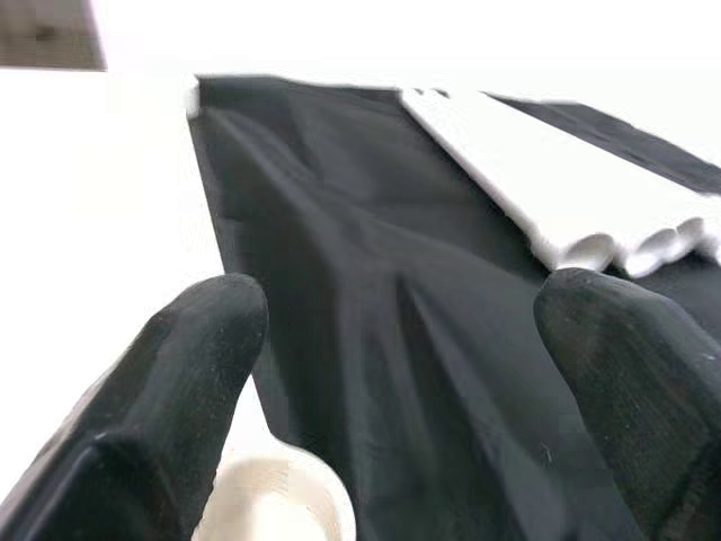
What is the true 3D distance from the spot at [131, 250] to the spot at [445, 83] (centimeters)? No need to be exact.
59
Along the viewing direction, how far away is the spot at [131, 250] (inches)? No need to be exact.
11
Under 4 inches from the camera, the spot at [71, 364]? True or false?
false
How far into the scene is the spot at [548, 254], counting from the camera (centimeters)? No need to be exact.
35
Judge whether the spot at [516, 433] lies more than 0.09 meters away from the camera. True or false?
true
